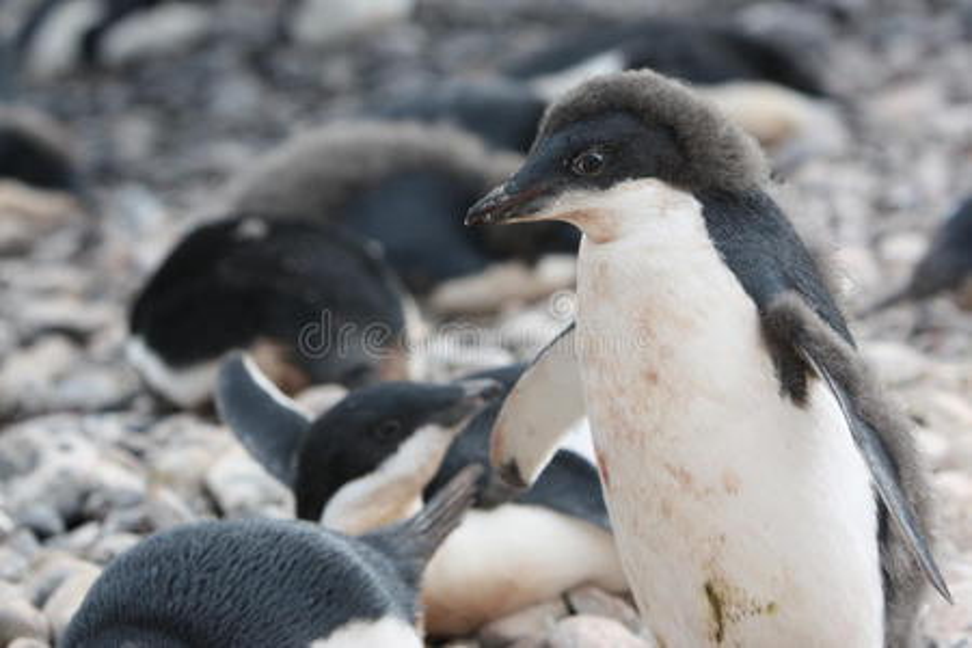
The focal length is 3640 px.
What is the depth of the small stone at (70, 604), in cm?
631.6
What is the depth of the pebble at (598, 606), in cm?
677.7
